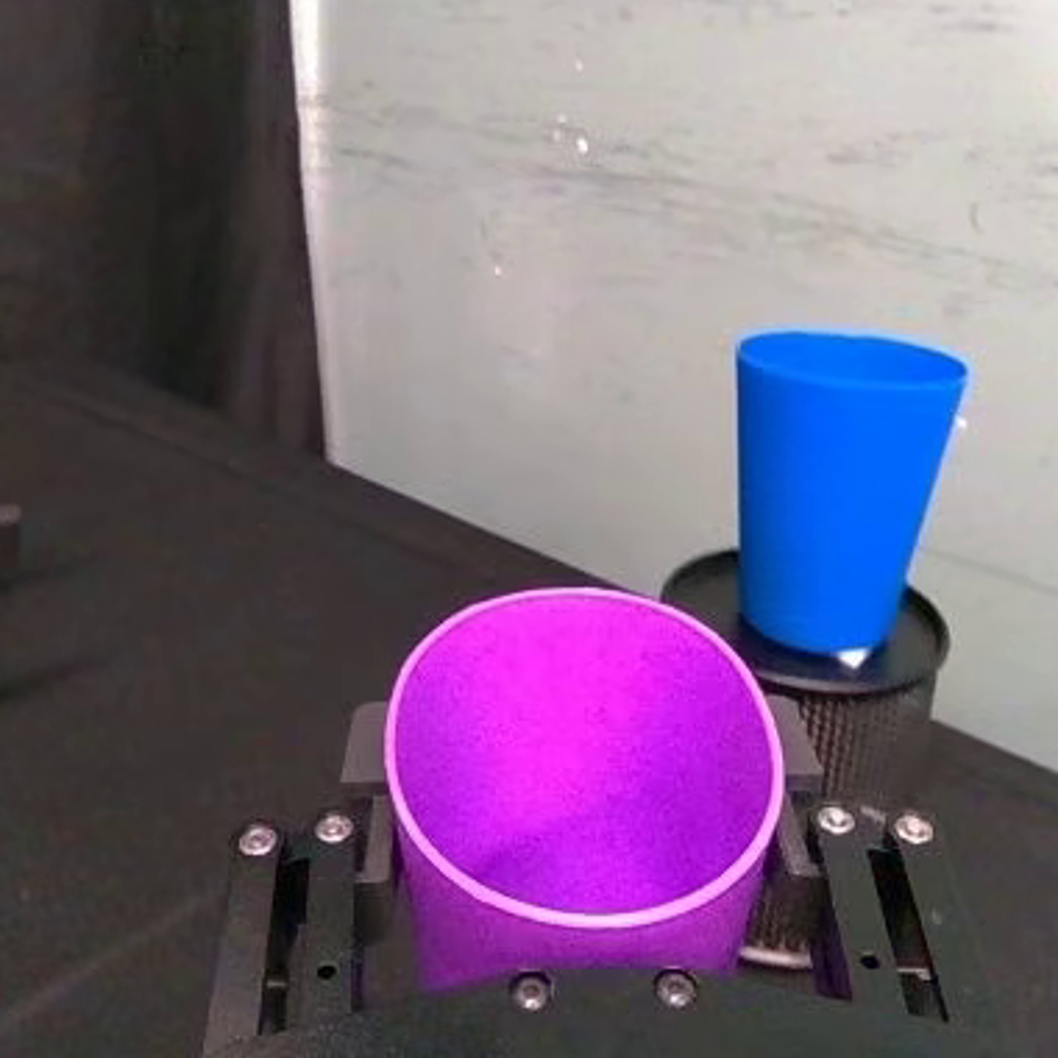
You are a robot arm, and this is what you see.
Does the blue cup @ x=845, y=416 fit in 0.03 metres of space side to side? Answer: No
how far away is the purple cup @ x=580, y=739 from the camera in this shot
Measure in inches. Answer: Approx. 6.6 inches
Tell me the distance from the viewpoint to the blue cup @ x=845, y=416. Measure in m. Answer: Approx. 0.284 metres
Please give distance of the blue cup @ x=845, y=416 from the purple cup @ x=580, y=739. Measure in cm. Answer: Approx. 14.7 centimetres
